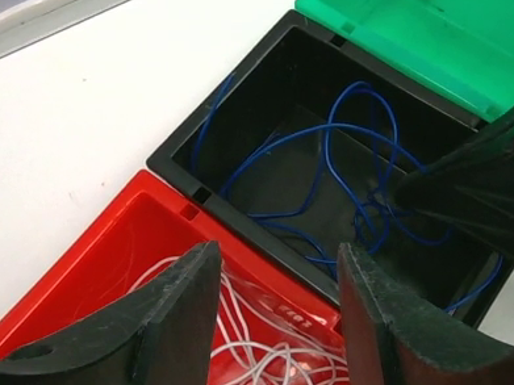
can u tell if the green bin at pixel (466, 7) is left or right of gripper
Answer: right
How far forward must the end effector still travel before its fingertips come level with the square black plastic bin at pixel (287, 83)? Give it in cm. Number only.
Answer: 16.8
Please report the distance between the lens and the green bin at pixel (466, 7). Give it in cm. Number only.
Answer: 35.8
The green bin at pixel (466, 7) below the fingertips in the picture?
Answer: no
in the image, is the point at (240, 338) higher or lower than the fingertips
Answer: lower
